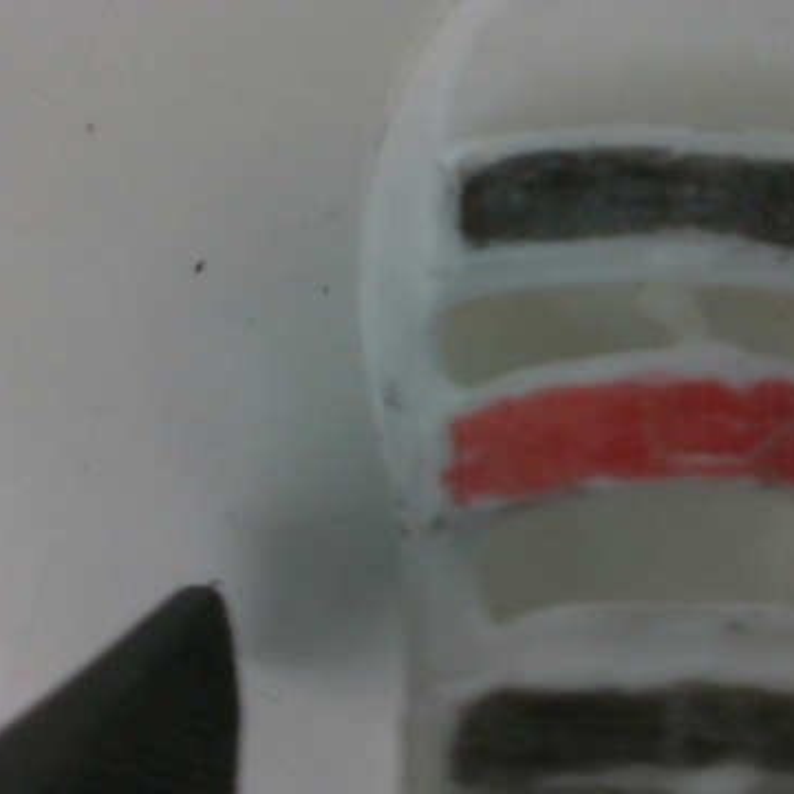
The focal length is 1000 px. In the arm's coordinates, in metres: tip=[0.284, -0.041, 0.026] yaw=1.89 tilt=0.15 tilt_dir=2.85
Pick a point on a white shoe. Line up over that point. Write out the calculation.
White shoe: at (656, 444)
Where the gripper would land: (516, 583)
Offset right in the picture ≈ 0.008 m
Offset up in the picture ≈ 0.032 m
Picture right, in the arm's axes = (cos(yaw), sin(yaw)) = (cos(1.89), sin(1.89)) = (-0.314, 0.949)
Picture up, in the arm's axes = (-sin(yaw), cos(yaw)) = (-0.949, -0.314)
Move = offset right × picture right + offset up × picture up = 0.008 × (-0.314, 0.949) + 0.032 × (-0.949, -0.314) = (-0.033, -0.002) m
Goal = tip + move = (0.284, -0.041) + (-0.033, -0.002) = (0.251, -0.043) m
Distance to move = √((-0.033)² + (-0.002)²) = 0.033 m
Lined up to begin with (within 0.02 m)? 0.033 ≥ 0.02, so no
